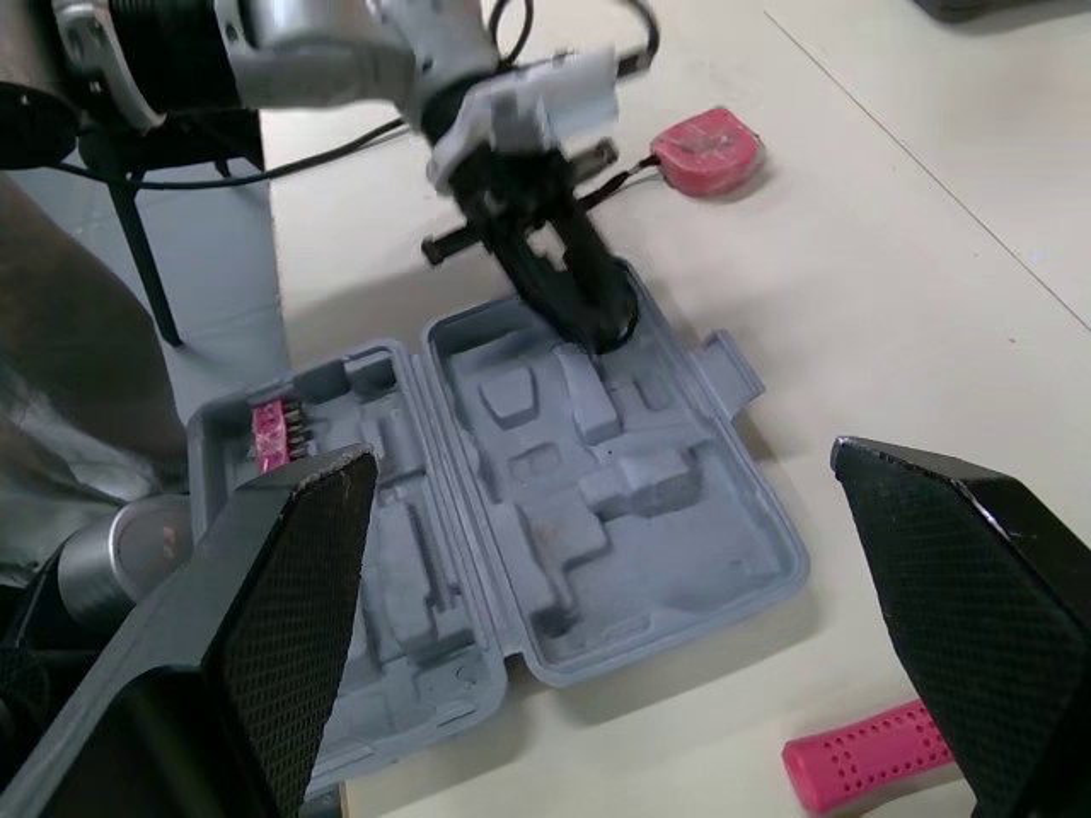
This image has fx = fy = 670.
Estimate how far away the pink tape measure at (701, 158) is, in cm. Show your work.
Real size ≈ 6.0 cm
Opposite edges: (663, 178), (753, 133)
Size in the image = √((753 - 663)² + (178 - 133)²) = 101 px
Depth = focal length × real size / size in the image = 670 × 6.0 / 101 = 39.8 cm
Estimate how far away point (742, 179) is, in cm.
40.5
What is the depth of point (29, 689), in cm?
29.8
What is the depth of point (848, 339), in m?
0.334
